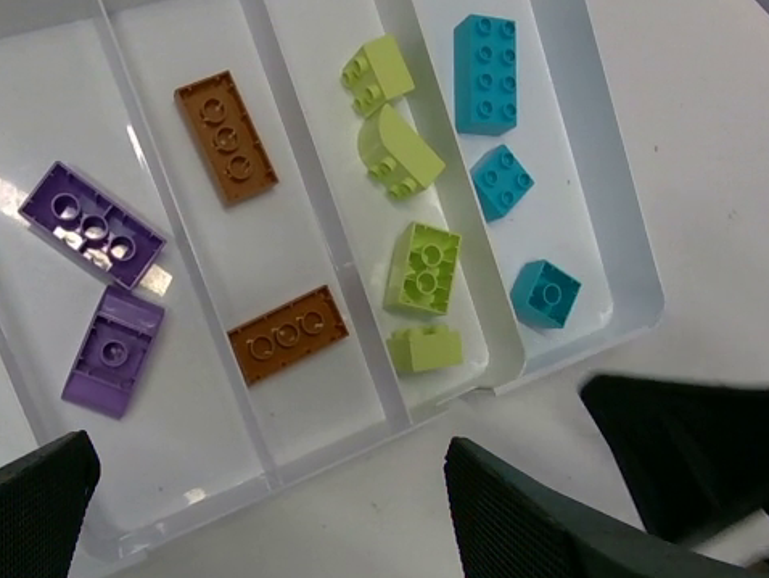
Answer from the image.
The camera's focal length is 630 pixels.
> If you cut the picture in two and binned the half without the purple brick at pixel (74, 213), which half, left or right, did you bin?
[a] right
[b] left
a
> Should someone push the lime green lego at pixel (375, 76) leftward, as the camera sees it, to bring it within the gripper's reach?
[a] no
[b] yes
b
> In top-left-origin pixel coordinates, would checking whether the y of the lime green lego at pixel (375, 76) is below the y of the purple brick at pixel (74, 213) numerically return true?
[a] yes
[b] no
a
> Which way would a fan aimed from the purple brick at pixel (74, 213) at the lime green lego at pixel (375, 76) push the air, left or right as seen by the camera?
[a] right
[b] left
a
